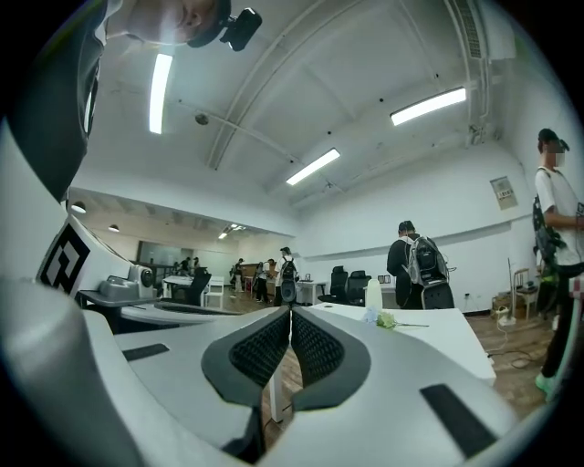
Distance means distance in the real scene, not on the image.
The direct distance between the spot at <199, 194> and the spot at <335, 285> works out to 12.3 ft.
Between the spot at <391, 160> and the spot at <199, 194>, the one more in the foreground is the spot at <391, 160>.
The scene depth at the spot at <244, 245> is 19.9 ft.
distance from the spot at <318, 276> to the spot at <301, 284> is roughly 1.8 ft
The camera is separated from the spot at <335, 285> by 10.3 ft.
